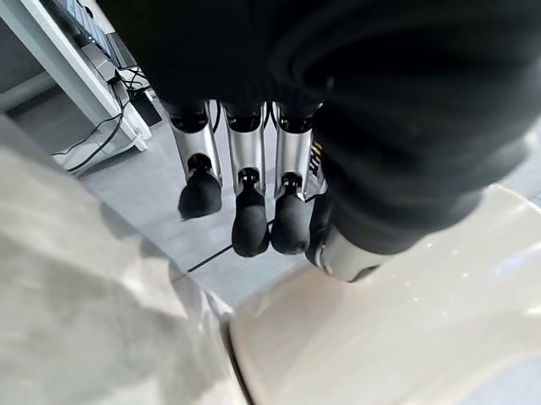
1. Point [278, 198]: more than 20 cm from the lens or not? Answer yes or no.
no
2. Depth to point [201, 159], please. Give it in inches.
5.6 in.
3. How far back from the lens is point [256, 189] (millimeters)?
Close to 160 mm.
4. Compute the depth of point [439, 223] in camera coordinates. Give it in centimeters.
Close to 6.8 cm.
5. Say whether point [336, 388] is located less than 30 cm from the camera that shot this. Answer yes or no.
yes
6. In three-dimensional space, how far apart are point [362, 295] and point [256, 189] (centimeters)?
That's roughly 8.3 cm.
